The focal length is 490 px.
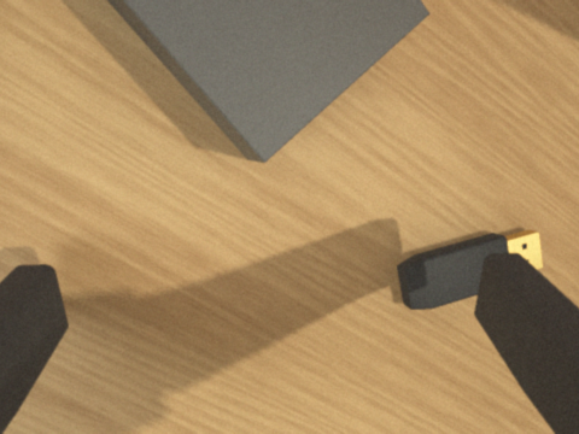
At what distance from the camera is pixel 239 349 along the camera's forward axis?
141mm

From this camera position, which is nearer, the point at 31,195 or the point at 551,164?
the point at 31,195

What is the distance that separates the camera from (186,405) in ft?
0.460

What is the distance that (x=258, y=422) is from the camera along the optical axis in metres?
0.146

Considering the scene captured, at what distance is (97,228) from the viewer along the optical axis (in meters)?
0.128

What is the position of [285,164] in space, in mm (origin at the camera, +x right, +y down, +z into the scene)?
(-1, -15, 137)

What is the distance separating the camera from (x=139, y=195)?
13.0 cm

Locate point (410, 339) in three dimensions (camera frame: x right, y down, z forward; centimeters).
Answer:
(3.8, 3.8, 15.3)

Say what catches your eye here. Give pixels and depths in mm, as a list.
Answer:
- plug (458, 268): 145 mm

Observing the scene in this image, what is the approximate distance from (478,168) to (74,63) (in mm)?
117

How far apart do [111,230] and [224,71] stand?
55 mm

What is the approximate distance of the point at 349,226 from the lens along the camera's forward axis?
14.4cm

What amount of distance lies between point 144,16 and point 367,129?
6.9 centimetres

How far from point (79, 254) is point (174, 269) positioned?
2.5 cm

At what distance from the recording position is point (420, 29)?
140 mm

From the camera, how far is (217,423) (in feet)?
0.469
